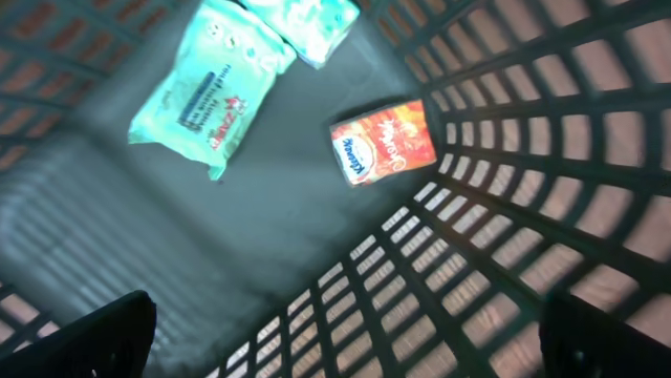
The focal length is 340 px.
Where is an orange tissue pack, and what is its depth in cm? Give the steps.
Pixel: (383, 141)
Opposite edges: (337, 157), (427, 129)
Span in the image = √((427 - 337)² + (157 - 129)²) = 94 px
Real span ≈ 7.5 cm
Depth = focal length · real span / span in the image = 340 · 7.5 / 94 = 27.1 cm
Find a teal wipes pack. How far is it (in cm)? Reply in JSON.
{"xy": [210, 85], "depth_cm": 25.2}
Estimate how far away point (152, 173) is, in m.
0.282
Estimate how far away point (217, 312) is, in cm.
30.9
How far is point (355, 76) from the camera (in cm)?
28.4
